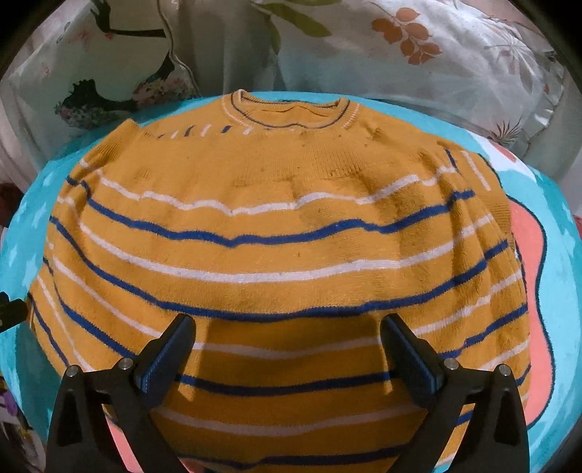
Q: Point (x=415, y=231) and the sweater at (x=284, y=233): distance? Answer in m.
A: 0.071 metres
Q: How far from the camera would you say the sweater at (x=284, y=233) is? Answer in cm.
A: 11.4 centimetres
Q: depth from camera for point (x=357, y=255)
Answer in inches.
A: 4.2 inches
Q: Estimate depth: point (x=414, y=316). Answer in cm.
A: 9.5 centimetres
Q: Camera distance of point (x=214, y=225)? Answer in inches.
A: 4.5 inches
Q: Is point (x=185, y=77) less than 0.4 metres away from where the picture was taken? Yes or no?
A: yes
